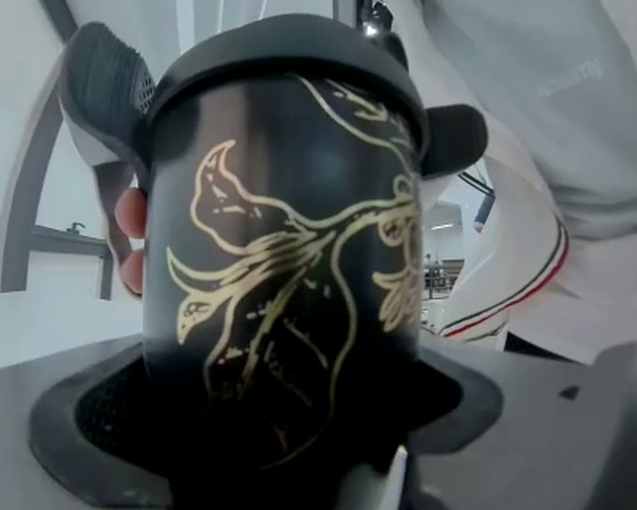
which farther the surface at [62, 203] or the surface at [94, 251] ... The surface at [94, 251].
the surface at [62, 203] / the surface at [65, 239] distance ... 7.2 in.
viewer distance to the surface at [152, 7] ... 22.0 in.
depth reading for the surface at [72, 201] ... 31.6 in.
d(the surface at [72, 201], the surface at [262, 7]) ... 53.4 in.
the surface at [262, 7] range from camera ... 27.7 in.
